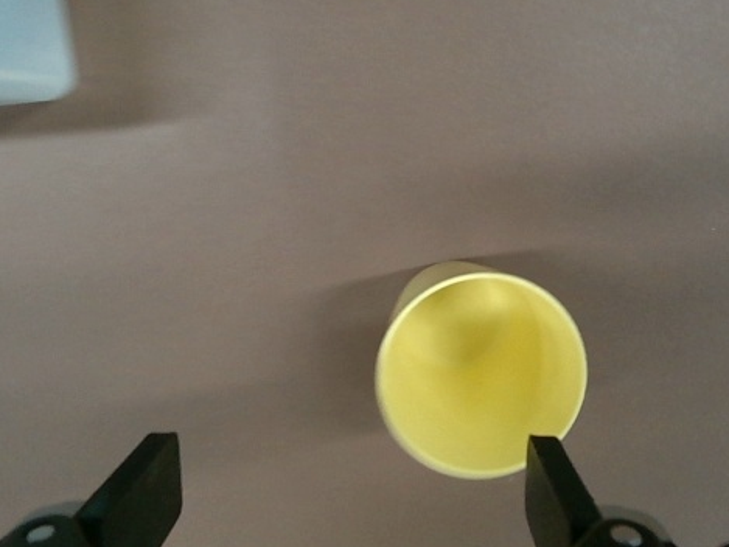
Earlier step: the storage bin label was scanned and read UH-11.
Input: Could you estimate how far pixel (406, 351) is from the camera?
Output: about 29 cm
Input: I need to know: is pixel (457, 19) nearer the camera than pixel (502, 512) is?
Output: yep
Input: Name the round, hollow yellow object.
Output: A yellow cup
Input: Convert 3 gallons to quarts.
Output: 12 quarts
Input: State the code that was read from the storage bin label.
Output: The storage bin label read UH-11.
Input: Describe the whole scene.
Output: A yellow cup sits on a plain brownish-grey surface, seen from above with its open end facing the camera. Two black gripper fingers reach in from the bottom edge, and part of a pale blue object with a rounded corner shows at the top left. Soft shadows fall across the surface.
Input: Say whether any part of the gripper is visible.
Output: Yes, it is
